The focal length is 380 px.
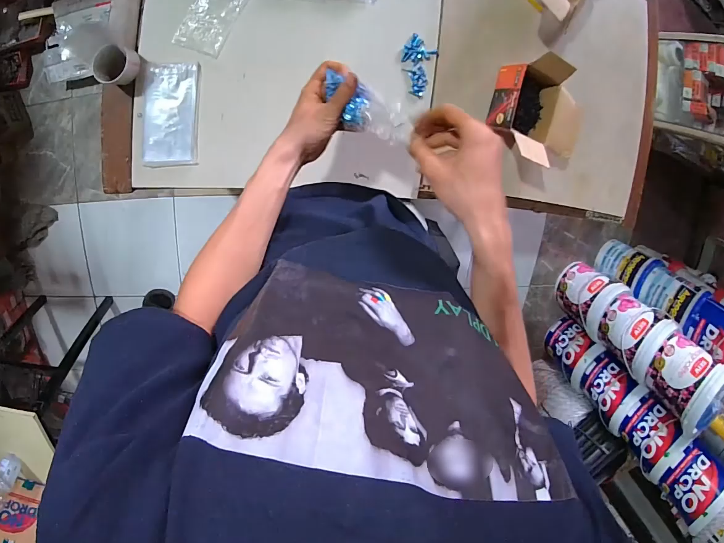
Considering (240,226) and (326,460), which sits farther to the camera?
(240,226)

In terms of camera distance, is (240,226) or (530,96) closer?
(240,226)

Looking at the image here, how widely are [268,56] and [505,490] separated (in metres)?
0.584

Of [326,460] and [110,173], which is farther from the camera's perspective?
[110,173]

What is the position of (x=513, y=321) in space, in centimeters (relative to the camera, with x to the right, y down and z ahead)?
(15.0, 4.9, 35.1)

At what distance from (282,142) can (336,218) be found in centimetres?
11.8

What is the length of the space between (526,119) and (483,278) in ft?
1.370

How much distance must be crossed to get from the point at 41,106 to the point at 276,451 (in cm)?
151.8

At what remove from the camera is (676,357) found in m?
1.123

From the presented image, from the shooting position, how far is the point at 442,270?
370mm

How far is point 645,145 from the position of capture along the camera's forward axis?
0.742m

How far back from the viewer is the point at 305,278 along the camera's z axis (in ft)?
1.015

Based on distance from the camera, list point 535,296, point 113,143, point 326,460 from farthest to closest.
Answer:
1. point 535,296
2. point 113,143
3. point 326,460

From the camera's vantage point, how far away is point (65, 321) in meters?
1.297

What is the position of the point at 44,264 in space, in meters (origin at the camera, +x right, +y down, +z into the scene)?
(-1.291, -0.032, 1.148)

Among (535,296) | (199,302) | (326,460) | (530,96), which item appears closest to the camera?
(326,460)

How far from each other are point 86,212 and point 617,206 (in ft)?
5.672

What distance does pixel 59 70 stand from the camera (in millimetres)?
840

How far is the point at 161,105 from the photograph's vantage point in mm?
462

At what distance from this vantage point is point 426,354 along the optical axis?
0.278 metres

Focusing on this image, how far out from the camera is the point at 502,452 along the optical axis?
0.208 meters

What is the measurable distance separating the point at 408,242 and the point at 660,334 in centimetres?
152.4

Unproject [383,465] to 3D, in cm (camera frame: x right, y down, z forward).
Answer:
(1.2, 9.7, 17.2)
